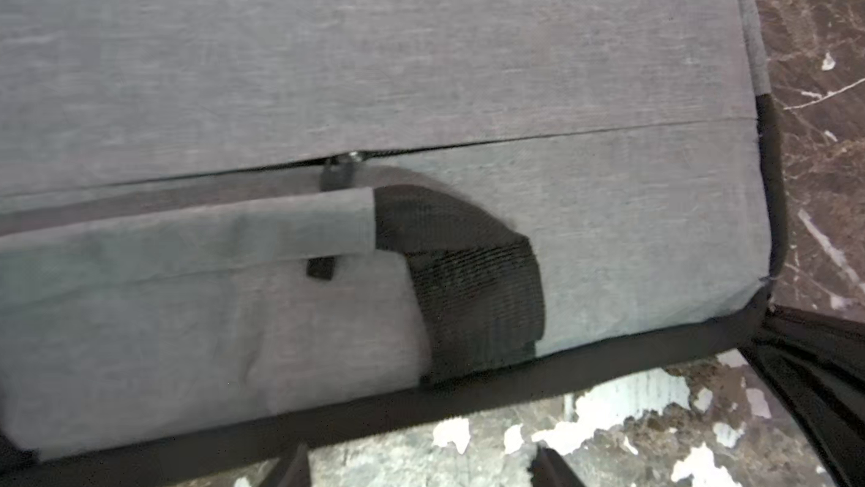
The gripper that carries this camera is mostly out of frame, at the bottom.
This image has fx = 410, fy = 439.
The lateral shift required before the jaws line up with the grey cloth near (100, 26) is ninety millimetres to the left.
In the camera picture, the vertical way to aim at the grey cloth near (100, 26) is up.
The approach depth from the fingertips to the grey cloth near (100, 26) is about sixty-five millimetres.
